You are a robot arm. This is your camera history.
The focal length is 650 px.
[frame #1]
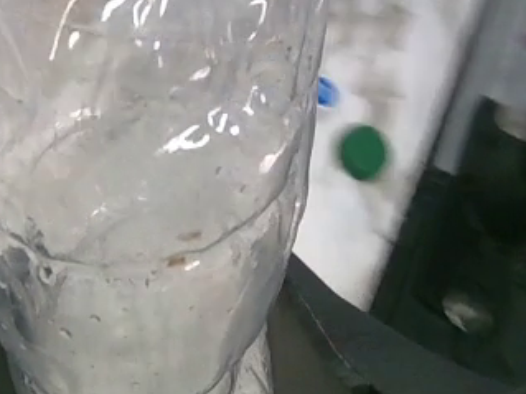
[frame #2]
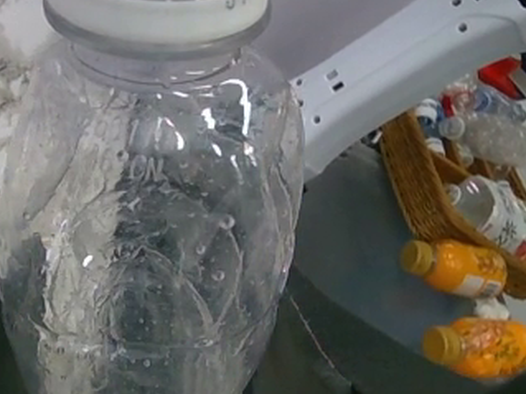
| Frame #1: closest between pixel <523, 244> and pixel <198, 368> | Pixel <198, 368> |
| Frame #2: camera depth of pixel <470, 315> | 87 centimetres |
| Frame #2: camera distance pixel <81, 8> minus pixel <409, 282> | -74 centimetres |
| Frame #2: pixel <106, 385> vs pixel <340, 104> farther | Pixel <340, 104> |
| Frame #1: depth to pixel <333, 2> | 51 centimetres |
